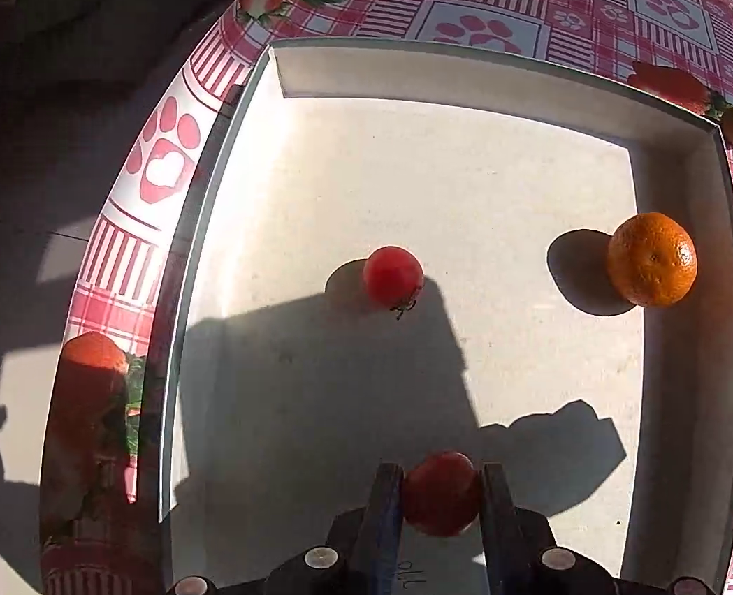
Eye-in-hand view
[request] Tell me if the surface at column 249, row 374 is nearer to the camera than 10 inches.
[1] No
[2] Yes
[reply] [2]
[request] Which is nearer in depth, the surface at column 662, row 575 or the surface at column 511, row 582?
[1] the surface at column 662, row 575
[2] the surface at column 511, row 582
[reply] [2]
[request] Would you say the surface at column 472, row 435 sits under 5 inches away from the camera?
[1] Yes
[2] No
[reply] [2]
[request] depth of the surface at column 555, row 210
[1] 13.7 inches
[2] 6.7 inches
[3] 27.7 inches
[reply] [2]
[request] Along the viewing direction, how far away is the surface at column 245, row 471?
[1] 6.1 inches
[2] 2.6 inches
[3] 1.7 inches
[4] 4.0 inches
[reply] [1]
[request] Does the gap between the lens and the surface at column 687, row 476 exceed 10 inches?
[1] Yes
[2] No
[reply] [2]
